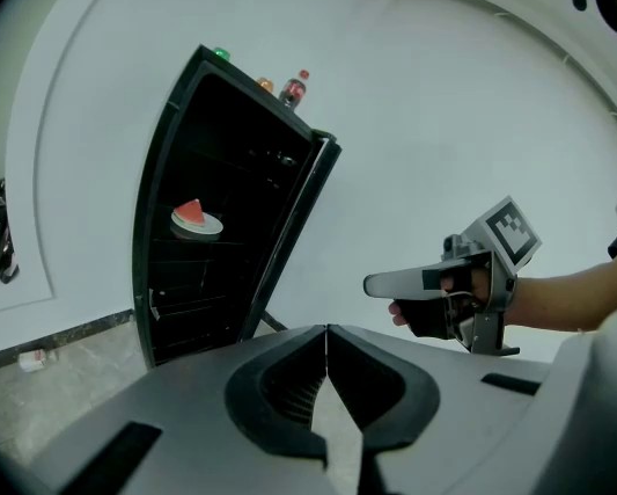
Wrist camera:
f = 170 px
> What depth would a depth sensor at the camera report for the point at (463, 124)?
19.8 in
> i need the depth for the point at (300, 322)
42.8 in
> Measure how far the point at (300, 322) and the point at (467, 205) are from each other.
44.1 in
